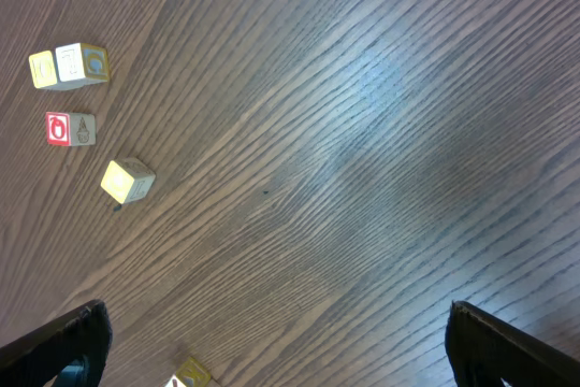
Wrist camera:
Tell me the distance between the camera and the pale block located at (82,58).
0.304 meters
Is the pale block located at (82,58) leftward or rightward of the gripper?
Left
For the gripper to line up with the pale block located at (82,58), what vertical move in the tool frame is needed?
Up 0.052 meters
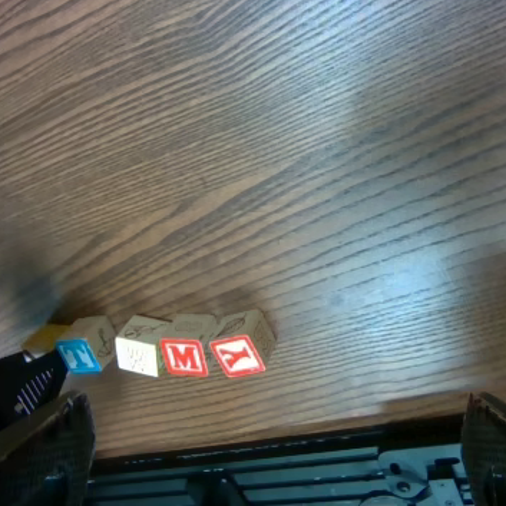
Tell me the distance between the camera and the blue-print block.
0.339 meters
Is the blue-print block leftward or rightward of the gripper?
Left
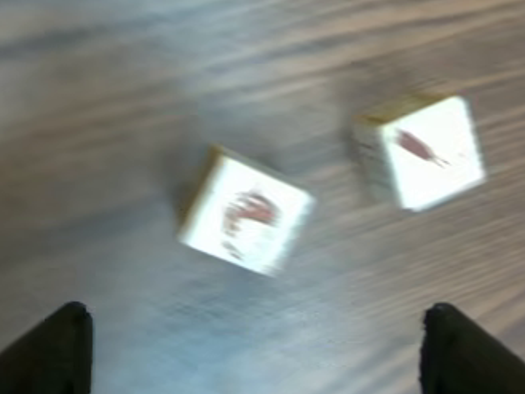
Tell me the distance between the camera and the block located at (246,212).
0.157 meters
